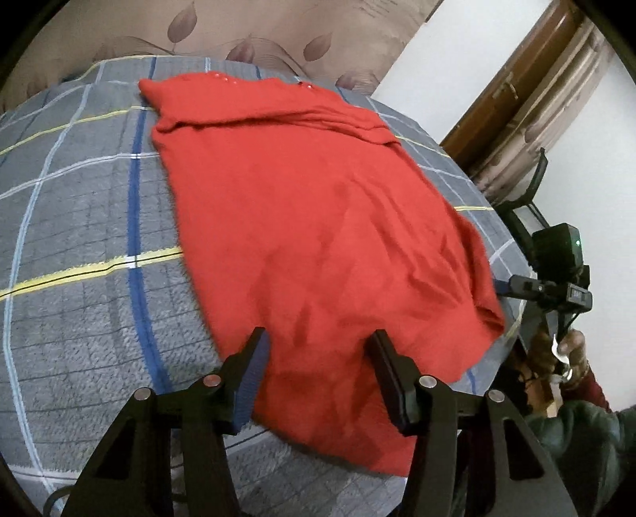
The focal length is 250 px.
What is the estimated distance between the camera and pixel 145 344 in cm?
9.4

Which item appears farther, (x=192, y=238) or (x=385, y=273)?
(x=385, y=273)

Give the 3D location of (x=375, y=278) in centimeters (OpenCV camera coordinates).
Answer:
(4.3, 0.7, 18.0)

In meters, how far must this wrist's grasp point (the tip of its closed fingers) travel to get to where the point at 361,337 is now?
0.03

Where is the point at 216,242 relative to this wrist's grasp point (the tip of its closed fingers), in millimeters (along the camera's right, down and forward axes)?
(-62, -50, 9)

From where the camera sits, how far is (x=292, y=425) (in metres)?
0.10

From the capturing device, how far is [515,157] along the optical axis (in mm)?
875

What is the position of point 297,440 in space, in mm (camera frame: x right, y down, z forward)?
(-10, 85, 101)

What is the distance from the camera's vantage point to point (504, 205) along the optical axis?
3.716ft

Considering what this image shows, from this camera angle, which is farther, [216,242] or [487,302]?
[487,302]

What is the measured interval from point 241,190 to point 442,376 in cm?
20.6

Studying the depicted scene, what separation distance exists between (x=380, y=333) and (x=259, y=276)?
0.07 m

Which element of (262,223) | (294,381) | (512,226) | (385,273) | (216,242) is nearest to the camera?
(294,381)

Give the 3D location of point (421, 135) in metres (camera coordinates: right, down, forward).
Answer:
(0.319, -0.413, 0.629)

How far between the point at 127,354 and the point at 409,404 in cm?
12.4

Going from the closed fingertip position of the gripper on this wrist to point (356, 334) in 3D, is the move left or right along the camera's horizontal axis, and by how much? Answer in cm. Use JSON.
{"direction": "right", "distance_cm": 2.3}

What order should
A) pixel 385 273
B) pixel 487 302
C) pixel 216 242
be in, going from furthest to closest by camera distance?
pixel 487 302
pixel 385 273
pixel 216 242

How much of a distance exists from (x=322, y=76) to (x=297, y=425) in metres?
0.64

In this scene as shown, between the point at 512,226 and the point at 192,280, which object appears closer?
the point at 192,280

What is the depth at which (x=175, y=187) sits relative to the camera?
0.14 meters

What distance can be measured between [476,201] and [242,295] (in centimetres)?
59.2

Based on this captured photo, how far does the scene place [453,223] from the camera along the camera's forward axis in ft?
1.04

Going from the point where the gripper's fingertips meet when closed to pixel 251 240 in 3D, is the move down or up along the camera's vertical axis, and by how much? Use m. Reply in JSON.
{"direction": "up", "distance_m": 0.053}

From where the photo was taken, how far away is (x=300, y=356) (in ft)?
0.40

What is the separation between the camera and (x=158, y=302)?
0.11 m

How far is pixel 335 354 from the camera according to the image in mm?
131

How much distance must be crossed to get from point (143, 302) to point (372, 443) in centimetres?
14.5
